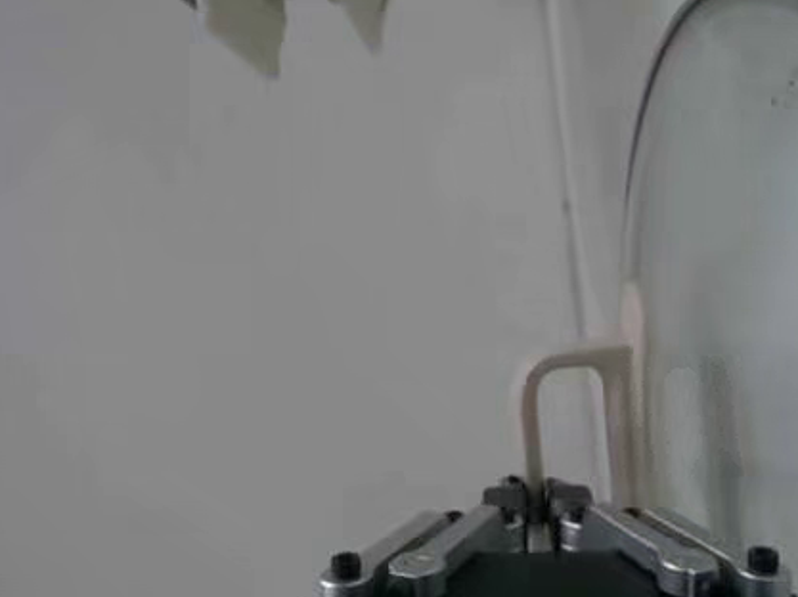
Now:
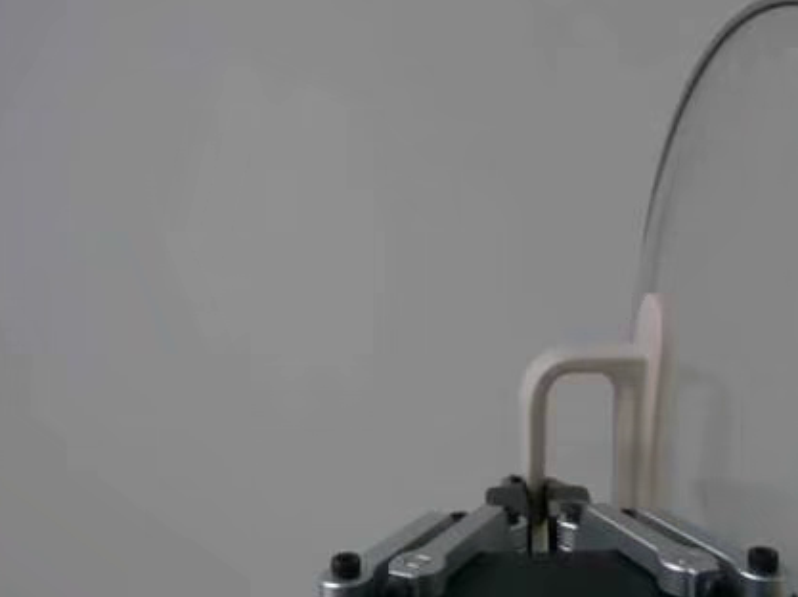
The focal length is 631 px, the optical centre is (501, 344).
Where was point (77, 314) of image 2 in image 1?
out of view
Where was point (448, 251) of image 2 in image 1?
[179, 307]
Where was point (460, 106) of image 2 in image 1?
[164, 177]
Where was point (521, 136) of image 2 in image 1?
[223, 194]
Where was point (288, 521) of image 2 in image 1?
[73, 596]
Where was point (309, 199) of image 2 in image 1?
[43, 283]
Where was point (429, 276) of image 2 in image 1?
[166, 333]
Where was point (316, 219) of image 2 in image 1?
[53, 299]
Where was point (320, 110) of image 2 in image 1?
[40, 202]
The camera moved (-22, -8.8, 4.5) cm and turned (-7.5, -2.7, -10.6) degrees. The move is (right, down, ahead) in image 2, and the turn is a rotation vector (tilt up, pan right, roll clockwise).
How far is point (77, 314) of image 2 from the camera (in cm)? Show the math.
Match in image 1: out of view, so can't triangulate
Depth by eye: about 59.3 cm
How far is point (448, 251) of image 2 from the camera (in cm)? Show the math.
Match in image 1: (179, 307)
Lens distortion: small
Corrected for the turn = (179, 307) rotated by (7.5, 2.7, 10.6) degrees = (229, 169)
Disparity in x = 229 - 448 = -219 px
Pixels from centre = 229 - 501 = -272 px
Depth = (focal length * move right - pixels from centre * move ahead) / disparity = (631 * (-22) - (-272) * 4.5) / (-219) = (-13882 - (-1224)) / (-219) = -12658 / (-219) = 57.8 cm
